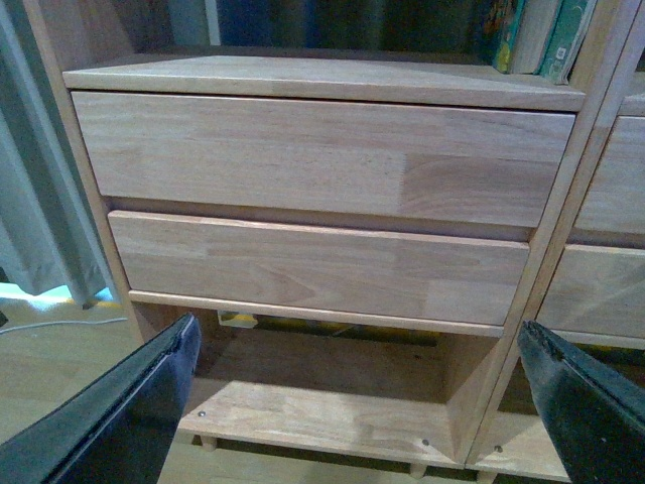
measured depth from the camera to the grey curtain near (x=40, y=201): 102.8 centimetres
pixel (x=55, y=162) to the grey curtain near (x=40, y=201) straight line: 11.2 centimetres
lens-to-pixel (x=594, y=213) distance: 45.0 centimetres
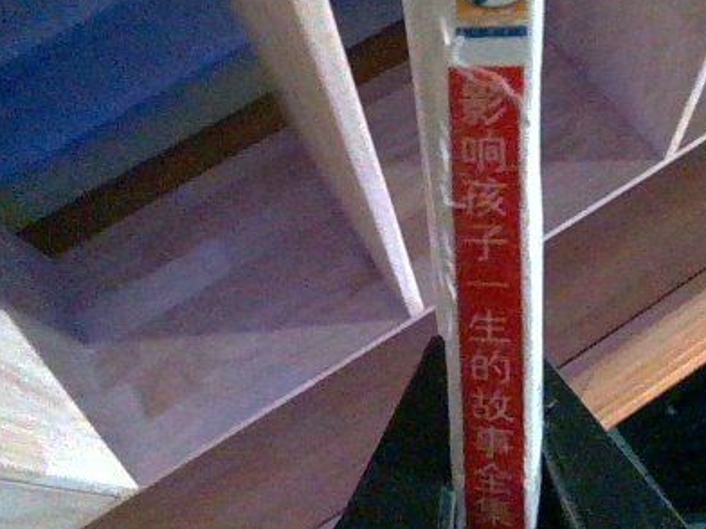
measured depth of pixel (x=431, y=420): 8.1 centimetres
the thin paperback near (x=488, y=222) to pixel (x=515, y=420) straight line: 2.0 centimetres
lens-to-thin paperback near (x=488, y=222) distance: 6.7 centimetres
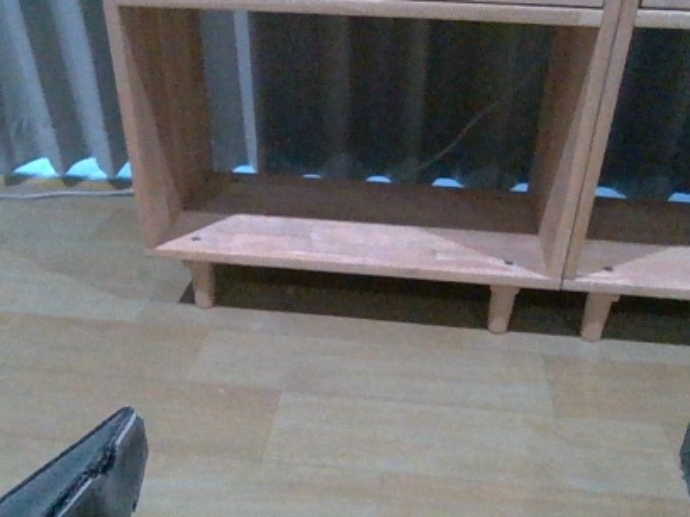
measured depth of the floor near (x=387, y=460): 78.3 centimetres
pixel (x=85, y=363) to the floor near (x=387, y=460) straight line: 44.0 centimetres
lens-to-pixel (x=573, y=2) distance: 77.0 centimetres
